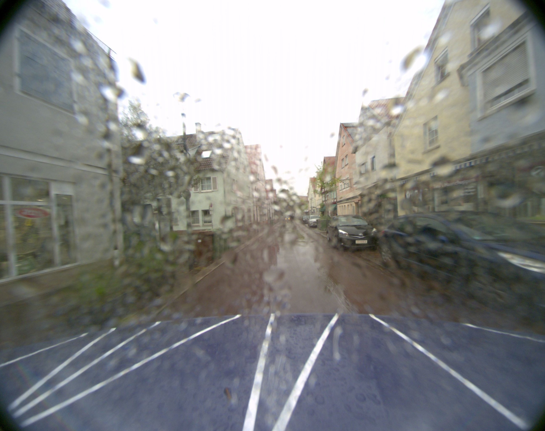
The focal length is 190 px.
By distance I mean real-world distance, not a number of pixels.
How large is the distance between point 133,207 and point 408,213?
51.0 feet

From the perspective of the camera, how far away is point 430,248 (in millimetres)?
3961

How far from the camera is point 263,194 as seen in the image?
35872 mm

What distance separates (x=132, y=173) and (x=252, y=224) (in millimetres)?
17500

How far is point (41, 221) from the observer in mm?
4424

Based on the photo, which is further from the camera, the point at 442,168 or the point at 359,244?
the point at 442,168

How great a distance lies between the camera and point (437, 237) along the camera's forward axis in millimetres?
4287

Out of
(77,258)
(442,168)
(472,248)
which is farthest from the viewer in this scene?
(442,168)

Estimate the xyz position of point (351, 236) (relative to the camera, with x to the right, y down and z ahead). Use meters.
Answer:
(3.13, 0.77, 7.74)

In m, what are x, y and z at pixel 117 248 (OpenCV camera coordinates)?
(-4.95, 0.99, 6.06)

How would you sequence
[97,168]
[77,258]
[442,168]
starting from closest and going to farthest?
[77,258]
[97,168]
[442,168]

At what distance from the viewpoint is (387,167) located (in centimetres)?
1401

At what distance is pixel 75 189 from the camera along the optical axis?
5002 millimetres

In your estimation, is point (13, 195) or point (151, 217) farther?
point (151, 217)

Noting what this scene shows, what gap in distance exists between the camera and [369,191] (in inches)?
683

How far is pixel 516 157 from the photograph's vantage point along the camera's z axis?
5.78m

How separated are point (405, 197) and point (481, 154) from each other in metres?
5.78

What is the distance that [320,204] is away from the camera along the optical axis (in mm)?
42090

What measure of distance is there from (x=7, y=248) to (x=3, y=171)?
177 centimetres

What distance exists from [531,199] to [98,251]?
45.4 feet

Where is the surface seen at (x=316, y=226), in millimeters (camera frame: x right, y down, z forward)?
(5323, 1037, 23630)

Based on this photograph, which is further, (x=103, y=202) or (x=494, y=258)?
(x=103, y=202)

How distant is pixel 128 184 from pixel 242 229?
13472 mm
